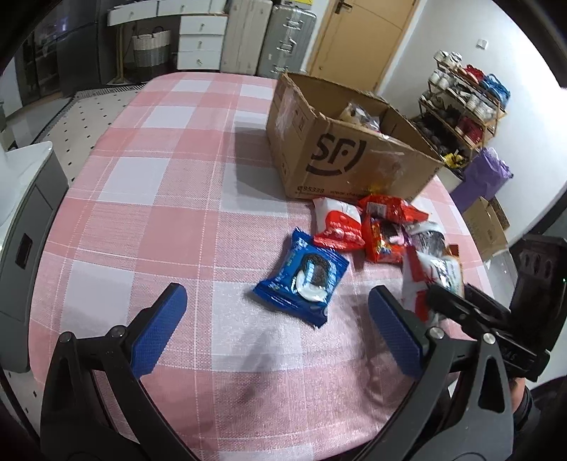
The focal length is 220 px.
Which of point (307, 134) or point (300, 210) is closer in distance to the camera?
point (307, 134)

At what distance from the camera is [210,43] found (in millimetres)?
1270

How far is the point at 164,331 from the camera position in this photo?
9.3cm

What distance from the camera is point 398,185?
261 mm

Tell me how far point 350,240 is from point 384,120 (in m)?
0.275

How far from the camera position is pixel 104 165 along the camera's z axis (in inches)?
9.21

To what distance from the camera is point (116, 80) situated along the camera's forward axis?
1332 millimetres

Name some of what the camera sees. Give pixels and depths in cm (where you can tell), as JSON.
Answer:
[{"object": "red-and-white pack", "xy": [336, 227], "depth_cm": 23.1}, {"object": "shoe rack", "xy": [464, 103]}, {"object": "blue cookie pack", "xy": [302, 277], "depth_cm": 18.6}]

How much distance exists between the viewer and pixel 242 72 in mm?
1559

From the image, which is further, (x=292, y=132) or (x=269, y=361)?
(x=292, y=132)

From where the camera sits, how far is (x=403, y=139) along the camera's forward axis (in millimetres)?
310

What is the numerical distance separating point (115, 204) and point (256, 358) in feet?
0.745

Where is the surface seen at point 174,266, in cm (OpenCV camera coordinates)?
(-9.9, 4.2, 19.1)

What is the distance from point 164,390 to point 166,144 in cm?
31.3

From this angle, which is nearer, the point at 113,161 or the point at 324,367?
the point at 324,367

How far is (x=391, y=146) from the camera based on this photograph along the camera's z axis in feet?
0.689

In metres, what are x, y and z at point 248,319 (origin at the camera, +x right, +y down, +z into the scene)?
(-0.026, 0.086, 0.182)

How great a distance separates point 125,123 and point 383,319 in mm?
448
